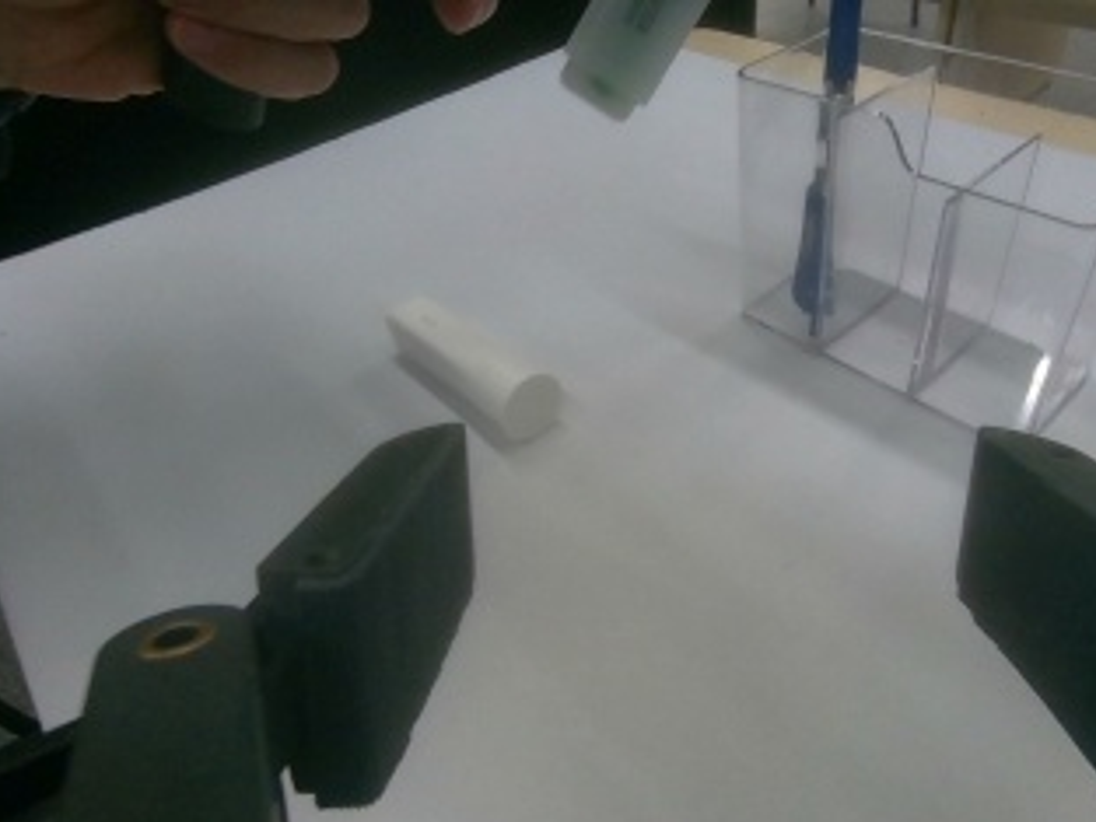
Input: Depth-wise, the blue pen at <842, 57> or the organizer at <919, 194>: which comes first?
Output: The nearer one is the organizer.
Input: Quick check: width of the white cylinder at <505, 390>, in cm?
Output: It's about 2.4 cm across.
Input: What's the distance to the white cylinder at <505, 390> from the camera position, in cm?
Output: Approximately 26.7 cm.
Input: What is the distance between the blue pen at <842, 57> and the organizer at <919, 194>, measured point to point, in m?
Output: 0.079 m or so.
